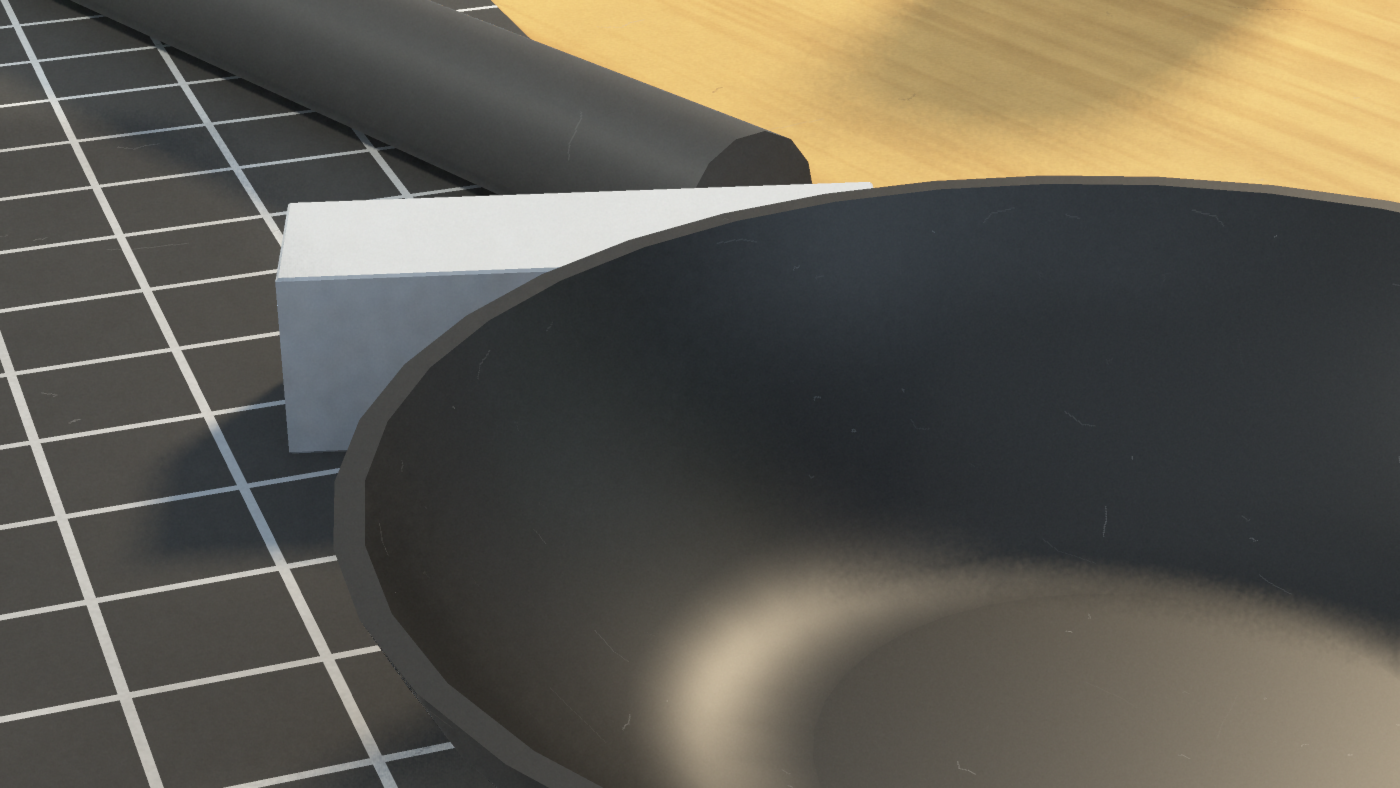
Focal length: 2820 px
Q1. Range to the spot at column 828, row 57? I need it in mm. Tell me briefly.
A1. 520 mm or so.

Q2. Find the distance between the spot at column 544, row 390 and the camera. I need it in mm. Tell me briefly.
A2. About 319 mm.

Q3. Is the spot at column 1215, row 560 farther from the camera than the spot at column 5, row 230, or is it the other way around? Answer in a sentence.
A3. It's the spot at column 5, row 230.

Q4. Depth estimate for the spot at column 1340, row 496, please. I need it in mm. Answer in a sentence.
A4. Its depth is about 333 mm.

Q5. What's the camera depth reading for the spot at column 1034, row 350? I need it in mm. Answer in a sentence.
A5. I'd say 348 mm.

Q6. Along the viewing direction, how far away is the spot at column 141, row 600? I need it in mm. Answer in a sentence.
A6. It's 335 mm away.

Q7. Measure the spot at column 5, row 230 to the spot at column 1340, row 496, straight line. I need it in mm. Tell me briefly.
A7. Best guess: 218 mm.

